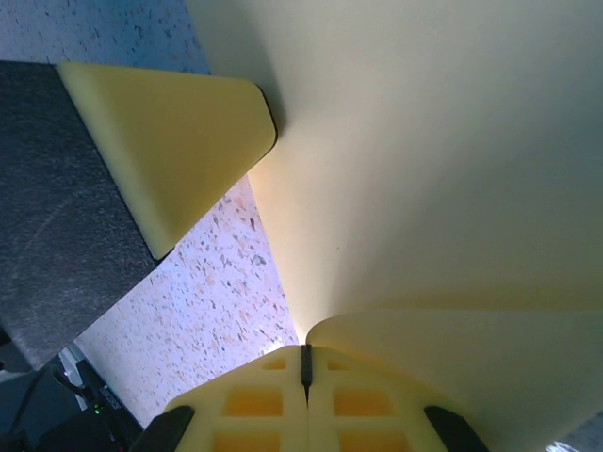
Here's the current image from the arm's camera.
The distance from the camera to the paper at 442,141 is 60 millimetres.
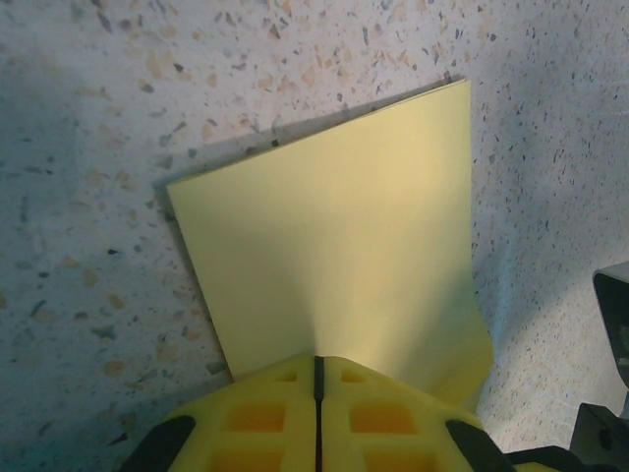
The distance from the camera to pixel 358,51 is 86 millimetres.
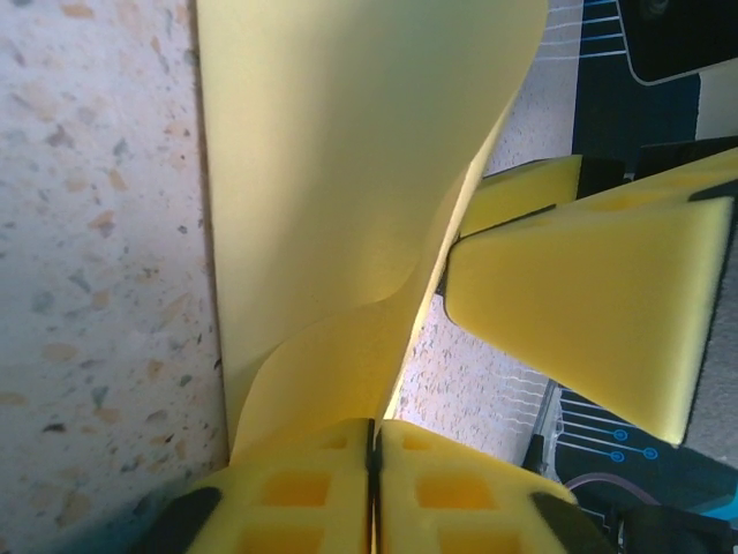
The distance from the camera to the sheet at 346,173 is 78 millimetres.
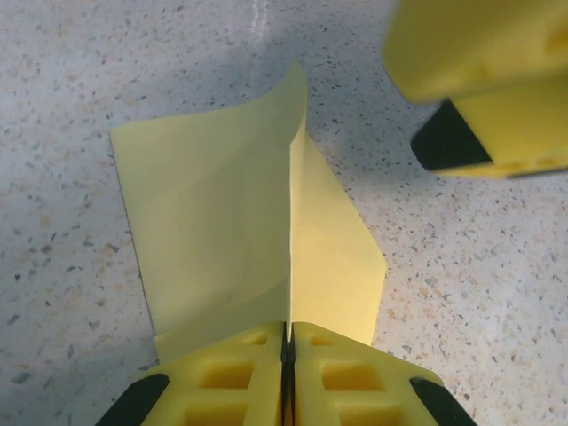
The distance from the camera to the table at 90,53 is 177 millimetres.
